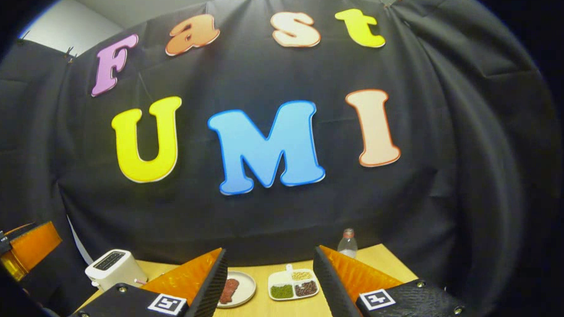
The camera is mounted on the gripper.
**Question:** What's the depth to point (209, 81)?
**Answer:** Around 22.9 inches.

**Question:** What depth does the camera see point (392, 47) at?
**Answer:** Around 22.7 inches.

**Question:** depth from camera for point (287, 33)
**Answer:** Around 22.8 inches.

